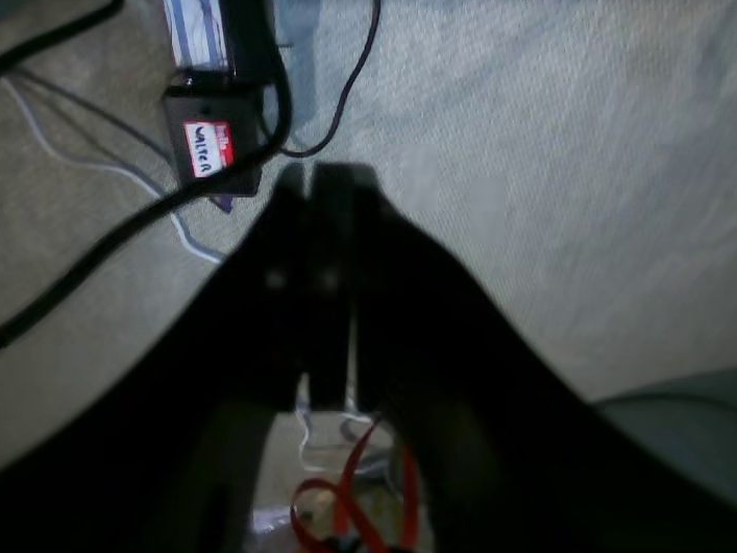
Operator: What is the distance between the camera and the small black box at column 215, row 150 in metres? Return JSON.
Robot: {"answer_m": 0.624}
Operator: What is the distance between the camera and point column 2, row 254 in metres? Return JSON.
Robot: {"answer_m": 0.831}
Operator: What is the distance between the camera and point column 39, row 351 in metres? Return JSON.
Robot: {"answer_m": 0.964}
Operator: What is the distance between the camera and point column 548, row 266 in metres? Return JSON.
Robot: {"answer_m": 0.906}
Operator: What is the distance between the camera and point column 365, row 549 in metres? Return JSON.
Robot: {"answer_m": 1.263}
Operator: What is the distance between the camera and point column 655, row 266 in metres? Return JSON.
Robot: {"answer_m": 0.917}
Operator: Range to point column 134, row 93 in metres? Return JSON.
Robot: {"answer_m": 0.672}
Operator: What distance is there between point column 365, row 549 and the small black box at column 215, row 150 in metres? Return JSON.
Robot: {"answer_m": 0.983}
